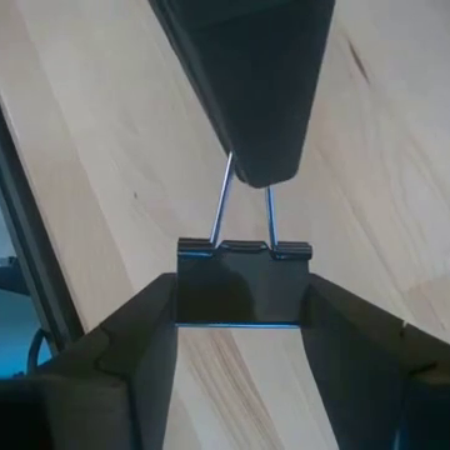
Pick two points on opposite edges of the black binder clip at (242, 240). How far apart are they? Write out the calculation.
Real size: about 3.1 cm
Endpoints: (180, 239), (308, 243)
Size in the image = sqrt((308 - 180)^2 + (243 - 239)^2) = 128 px
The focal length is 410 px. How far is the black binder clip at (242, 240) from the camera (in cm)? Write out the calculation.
Distance from the camera = focal length * real size / size in the image = 410 * 3.1 / 128 = 9.9 cm
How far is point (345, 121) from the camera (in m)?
0.225
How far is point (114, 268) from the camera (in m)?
0.267
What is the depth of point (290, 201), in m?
0.231
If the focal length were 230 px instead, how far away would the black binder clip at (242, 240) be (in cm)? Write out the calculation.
Distance from the camera = focal length * real size / size in the image = 230 * 3.1 / 128 = 5.6 cm
